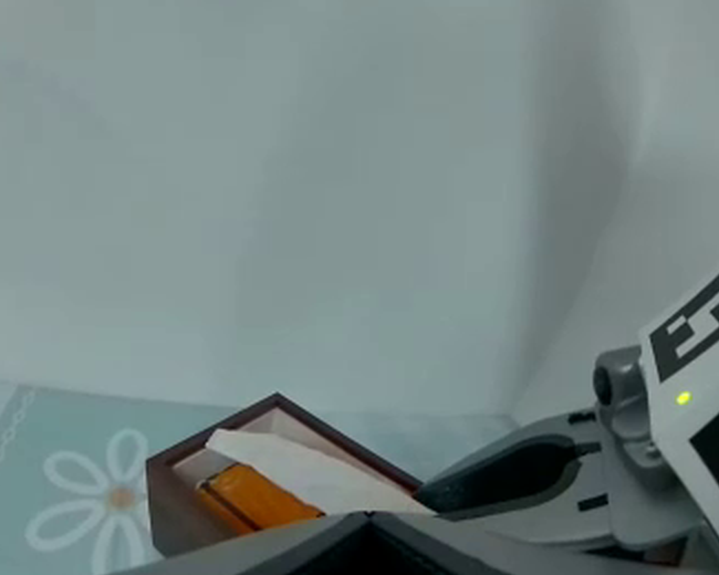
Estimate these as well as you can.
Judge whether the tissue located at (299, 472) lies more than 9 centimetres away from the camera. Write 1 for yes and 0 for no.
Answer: 1
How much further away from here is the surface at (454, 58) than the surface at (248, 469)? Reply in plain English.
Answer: By about 14.7 centimetres.
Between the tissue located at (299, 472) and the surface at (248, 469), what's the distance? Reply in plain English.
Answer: That's roughly 4.8 centimetres.
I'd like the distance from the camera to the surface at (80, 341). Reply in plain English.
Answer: Looks like 28.8 centimetres.
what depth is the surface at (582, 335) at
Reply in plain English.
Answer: It's 51.2 centimetres away.
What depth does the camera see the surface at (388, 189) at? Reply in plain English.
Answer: Looks like 35.9 centimetres.
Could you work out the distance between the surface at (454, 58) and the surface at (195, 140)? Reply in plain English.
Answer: Straight line: 27.3 centimetres.
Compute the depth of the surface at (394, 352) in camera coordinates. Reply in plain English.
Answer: I'd estimate 43.6 centimetres.
